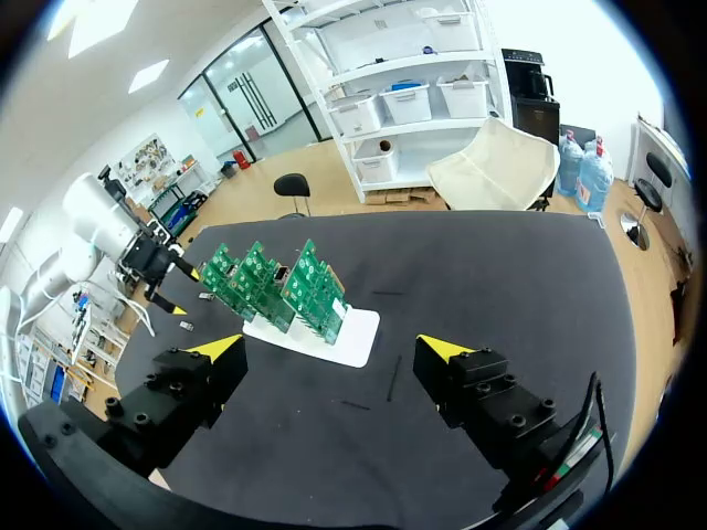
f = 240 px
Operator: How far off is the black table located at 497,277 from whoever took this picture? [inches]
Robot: Roughly 10.4 inches.
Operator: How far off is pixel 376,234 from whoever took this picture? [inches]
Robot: Roughly 16.3 inches.
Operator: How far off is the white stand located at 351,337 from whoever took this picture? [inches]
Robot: Roughly 11.6 inches.
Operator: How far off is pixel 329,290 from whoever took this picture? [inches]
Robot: Roughly 10.1 inches.
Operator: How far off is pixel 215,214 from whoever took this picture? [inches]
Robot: Roughly 116.5 inches.
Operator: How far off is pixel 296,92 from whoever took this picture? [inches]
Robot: Roughly 109.0 inches.
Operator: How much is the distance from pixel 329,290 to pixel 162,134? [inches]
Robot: Roughly 184.7 inches.
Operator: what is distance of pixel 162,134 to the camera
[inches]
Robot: Roughly 113.1 inches.
